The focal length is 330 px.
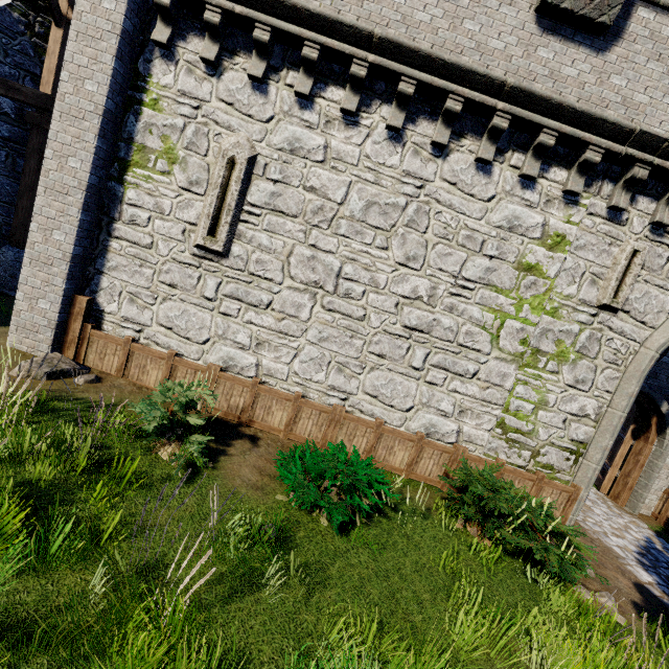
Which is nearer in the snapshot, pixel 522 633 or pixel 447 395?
pixel 522 633

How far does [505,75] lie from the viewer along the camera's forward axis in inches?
253

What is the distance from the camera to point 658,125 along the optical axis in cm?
648

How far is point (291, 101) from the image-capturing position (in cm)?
700

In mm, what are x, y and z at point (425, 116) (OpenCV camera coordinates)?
(1915, -4563, 7004)

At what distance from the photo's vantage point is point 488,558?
6039 mm

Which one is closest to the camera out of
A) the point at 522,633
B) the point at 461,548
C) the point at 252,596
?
the point at 252,596

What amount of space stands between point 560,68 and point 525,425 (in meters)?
7.39

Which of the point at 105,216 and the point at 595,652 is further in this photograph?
the point at 105,216

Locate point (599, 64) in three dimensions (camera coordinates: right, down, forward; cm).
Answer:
(505, -515, 638)

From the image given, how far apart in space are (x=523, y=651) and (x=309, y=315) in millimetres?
6360

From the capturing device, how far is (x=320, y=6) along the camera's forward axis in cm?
630

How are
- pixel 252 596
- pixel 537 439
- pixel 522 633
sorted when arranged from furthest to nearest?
pixel 537 439, pixel 522 633, pixel 252 596

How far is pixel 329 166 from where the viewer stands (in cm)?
717

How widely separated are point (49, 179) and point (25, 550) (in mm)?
6818

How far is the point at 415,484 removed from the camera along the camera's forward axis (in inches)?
306

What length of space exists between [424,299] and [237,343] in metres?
4.39

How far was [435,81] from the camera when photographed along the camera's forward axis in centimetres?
651

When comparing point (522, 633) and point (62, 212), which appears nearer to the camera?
point (522, 633)

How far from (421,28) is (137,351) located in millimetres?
8778

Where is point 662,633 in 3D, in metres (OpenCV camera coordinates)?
(5.15, 4.71, 5.26)

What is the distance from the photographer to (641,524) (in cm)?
998

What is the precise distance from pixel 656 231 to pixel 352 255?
6585mm
